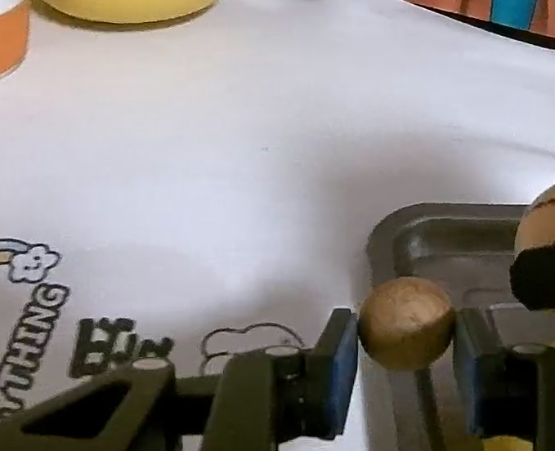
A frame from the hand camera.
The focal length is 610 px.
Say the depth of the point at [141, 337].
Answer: 22.0 cm
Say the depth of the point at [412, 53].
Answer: 44.1 cm
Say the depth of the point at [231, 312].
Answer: 23.6 cm
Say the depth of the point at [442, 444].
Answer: 19.2 cm
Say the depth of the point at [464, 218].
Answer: 27.3 cm
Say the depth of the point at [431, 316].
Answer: 15.7 cm
